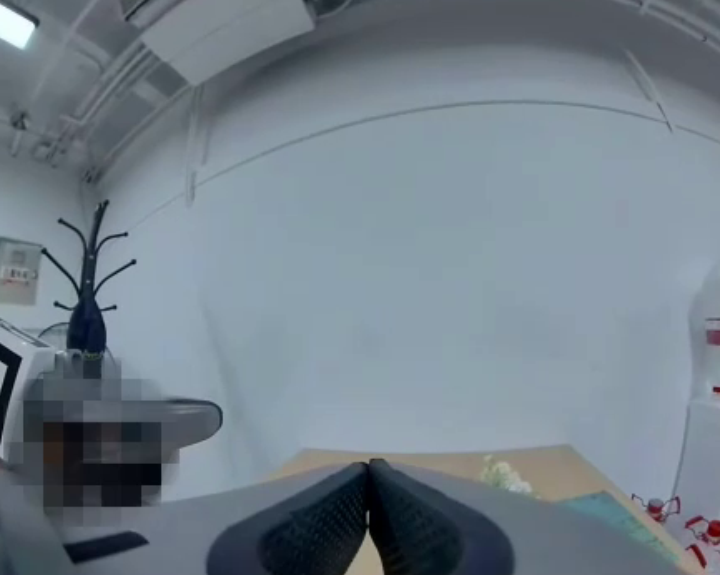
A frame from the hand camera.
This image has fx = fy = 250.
1. At what distance from the camera does the surface at 158,226 appear, in inches?
65
2. How far is the surface at 221,484 to the surface at 511,243, in inches?
76
3. is the surface at 175,255 further away than 80 inches from cam
no
4. Please estimate how far the surface at 158,226 lies from the surface at 503,407. I need it in inches.
96
5. Estimate depth: the surface at 221,484. I need it in inches.
43
6. What's the camera depth reading for the surface at 271,464, in inches?
40
7. Does the surface at 335,167 lie farther from the camera than the surface at 503,407?
yes
8. What's the distance from my viewpoint to the surface at 511,243, in inches?
37
